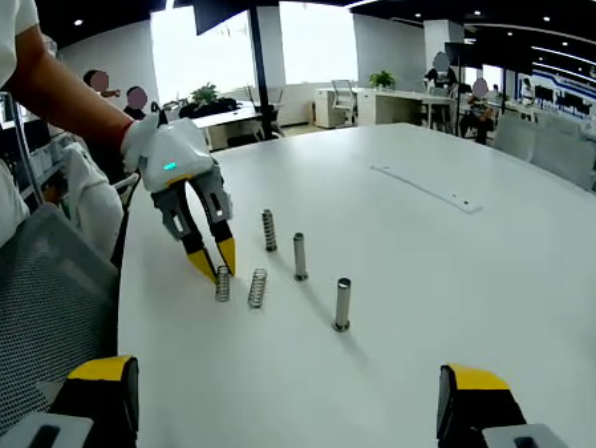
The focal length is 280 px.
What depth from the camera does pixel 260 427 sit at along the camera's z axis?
17.6 cm

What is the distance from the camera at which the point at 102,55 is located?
3.108m

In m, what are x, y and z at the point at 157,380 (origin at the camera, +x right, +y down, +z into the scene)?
(-0.129, 0.145, 0.208)

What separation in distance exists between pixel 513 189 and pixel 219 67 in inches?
182.37

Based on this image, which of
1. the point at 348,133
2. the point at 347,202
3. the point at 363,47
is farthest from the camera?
the point at 363,47

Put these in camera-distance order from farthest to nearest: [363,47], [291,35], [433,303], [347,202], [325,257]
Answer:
[363,47] > [291,35] > [347,202] > [325,257] > [433,303]

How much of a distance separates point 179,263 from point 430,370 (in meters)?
0.337

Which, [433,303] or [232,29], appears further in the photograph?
[232,29]

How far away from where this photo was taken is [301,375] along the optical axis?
0.719ft

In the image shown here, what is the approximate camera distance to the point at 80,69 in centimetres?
300.5

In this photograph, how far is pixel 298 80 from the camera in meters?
4.741

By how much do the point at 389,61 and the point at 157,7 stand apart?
4.705m

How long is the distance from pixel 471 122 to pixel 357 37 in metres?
2.873

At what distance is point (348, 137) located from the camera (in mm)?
970

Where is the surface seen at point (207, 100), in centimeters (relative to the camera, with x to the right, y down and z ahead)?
(-104.2, -146.6, 297.3)

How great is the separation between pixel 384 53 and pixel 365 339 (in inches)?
252.02

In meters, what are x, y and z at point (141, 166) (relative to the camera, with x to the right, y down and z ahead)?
(-0.152, -0.057, 0.241)

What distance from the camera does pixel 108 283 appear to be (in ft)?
1.084

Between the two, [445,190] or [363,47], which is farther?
[363,47]

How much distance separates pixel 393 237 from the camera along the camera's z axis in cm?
40.1

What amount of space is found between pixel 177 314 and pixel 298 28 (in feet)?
17.922

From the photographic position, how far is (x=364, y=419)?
17.8cm

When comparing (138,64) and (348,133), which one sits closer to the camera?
(348,133)
